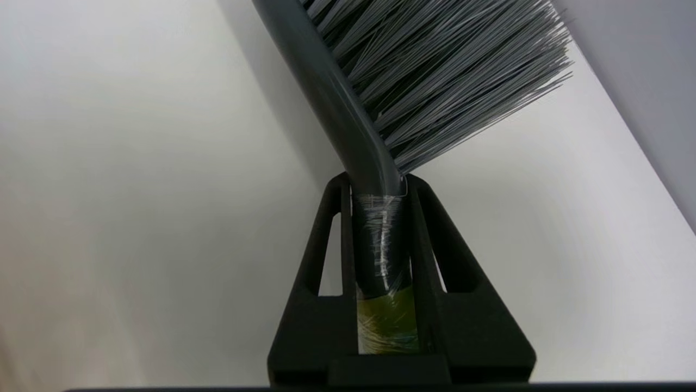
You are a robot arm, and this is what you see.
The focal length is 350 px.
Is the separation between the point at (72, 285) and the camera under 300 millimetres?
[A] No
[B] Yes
B

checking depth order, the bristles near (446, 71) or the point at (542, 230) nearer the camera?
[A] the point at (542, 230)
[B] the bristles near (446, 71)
B

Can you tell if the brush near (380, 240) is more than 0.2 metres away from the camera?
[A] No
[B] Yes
A

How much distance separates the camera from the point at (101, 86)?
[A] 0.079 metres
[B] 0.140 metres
B

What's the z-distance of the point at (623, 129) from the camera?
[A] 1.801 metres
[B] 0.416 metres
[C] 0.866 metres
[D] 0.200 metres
D

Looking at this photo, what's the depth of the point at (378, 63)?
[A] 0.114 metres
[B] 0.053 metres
A

